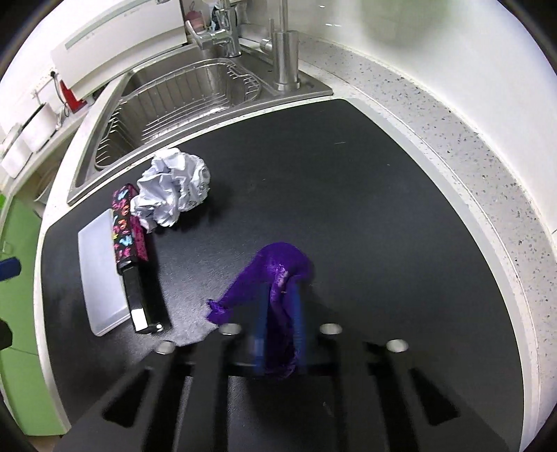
* **viewer distance to the frosted plastic box seen at column 101, row 274:** 0.124 metres
* **the surface at column 223, row 253 camera range:** 0.141 metres
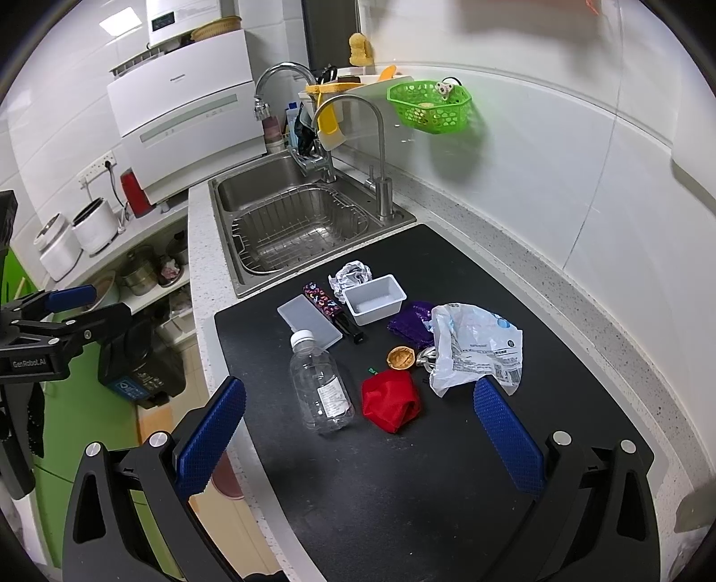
* **viewer distance to the black mat seen at column 403, row 493:** 0.244 metres
* **the empty plastic bottle seen at column 320, row 385 camera range:** 0.314 metres
